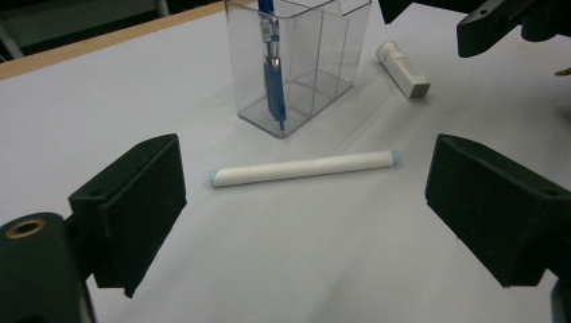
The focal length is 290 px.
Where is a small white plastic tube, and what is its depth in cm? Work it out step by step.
Location: (302, 168)
Opposite edges: (210, 179), (400, 157)
Span in the image = sqrt((400 - 210)^2 + (179 - 157)^2) = 191 px
Actual span: about 14.8 cm
Distance from the camera = focal length * actual span / span in the image = 290 * 14.8 / 191 = 22.5 cm
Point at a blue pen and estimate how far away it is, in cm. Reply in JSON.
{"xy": [268, 23], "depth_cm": 19.3}
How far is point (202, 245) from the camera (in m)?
0.185
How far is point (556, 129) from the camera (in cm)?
27.7
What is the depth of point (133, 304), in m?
0.160
